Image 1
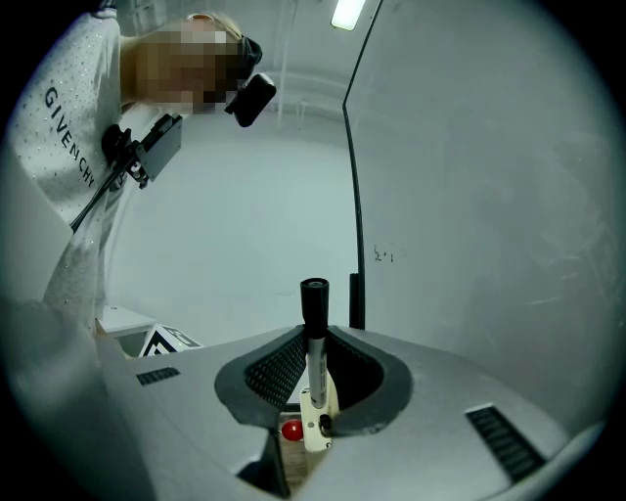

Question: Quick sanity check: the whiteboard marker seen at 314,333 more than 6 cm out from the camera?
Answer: yes

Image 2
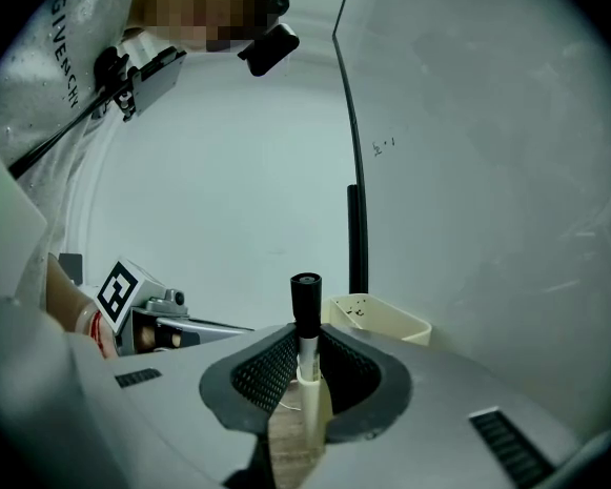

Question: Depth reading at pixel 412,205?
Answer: 13.4 cm

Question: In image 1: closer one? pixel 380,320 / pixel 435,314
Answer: pixel 435,314

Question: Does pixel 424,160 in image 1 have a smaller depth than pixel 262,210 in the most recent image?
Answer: yes

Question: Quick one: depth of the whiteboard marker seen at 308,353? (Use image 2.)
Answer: 9.9 cm

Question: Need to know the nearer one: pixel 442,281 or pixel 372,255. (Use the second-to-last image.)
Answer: pixel 442,281

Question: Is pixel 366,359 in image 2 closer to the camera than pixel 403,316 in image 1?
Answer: yes

